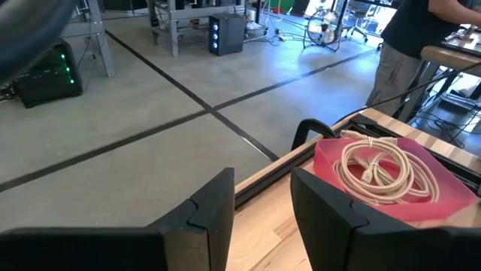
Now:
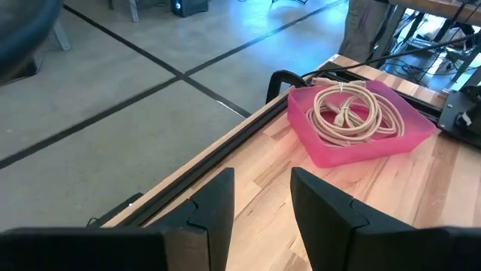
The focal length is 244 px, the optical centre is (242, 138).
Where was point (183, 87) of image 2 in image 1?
[210, 120]
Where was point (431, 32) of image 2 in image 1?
[466, 89]
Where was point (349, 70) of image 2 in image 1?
[379, 124]
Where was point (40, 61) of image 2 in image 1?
[86, 84]
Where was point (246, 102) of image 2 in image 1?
[271, 141]
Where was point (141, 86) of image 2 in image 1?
[172, 115]
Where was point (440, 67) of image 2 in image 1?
[477, 125]
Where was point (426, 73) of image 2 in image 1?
[462, 130]
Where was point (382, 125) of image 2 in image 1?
[414, 186]
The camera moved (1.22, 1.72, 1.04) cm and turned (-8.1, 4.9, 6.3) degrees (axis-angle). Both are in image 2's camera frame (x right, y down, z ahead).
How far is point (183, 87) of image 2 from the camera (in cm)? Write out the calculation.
In image 1: (210, 120)
Lens distortion: small
Without the rotation = (210, 120) rotated by (8.1, -4.9, -6.3) degrees = (184, 89)
Disparity in y = 89 − 87 = 2 px, too small to triangulate
Depth by eye ≈ 216.0 cm
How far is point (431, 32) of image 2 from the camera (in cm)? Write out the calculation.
In image 1: (466, 89)
Lens distortion: small
Without the rotation = (466, 89) rotated by (8.1, -4.9, -6.3) degrees = (431, 34)
Disparity in y = 34 − 32 = 2 px, too small to triangulate
Depth by eye ≈ 273.5 cm
